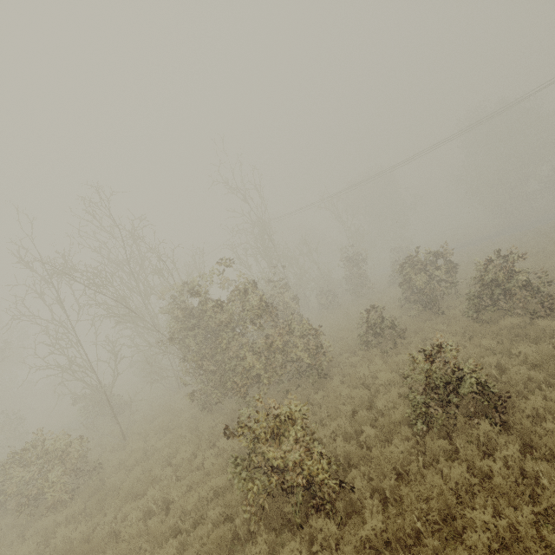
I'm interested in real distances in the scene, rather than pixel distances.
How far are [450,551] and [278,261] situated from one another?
1922 cm

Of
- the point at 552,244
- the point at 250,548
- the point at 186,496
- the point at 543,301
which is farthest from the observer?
the point at 552,244

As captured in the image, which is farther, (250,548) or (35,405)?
(35,405)

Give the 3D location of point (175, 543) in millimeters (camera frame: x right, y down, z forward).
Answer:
(-2359, 6155, 6426)

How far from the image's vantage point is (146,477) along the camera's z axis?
914 centimetres

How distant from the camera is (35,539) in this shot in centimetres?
845

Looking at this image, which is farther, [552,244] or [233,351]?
[552,244]

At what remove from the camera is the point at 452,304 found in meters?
14.6

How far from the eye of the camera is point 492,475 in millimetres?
5395

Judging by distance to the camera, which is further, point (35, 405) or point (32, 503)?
point (35, 405)

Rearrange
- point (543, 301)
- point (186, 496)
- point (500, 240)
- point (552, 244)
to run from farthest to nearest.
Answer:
point (500, 240) → point (552, 244) → point (543, 301) → point (186, 496)

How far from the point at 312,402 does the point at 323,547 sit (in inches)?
221

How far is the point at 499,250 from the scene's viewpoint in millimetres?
10914

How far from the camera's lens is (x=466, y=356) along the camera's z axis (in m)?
9.56

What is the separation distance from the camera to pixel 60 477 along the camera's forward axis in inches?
392

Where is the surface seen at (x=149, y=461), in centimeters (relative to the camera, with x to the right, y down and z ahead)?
(-484, 697, 1049)

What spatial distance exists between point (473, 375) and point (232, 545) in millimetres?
6652
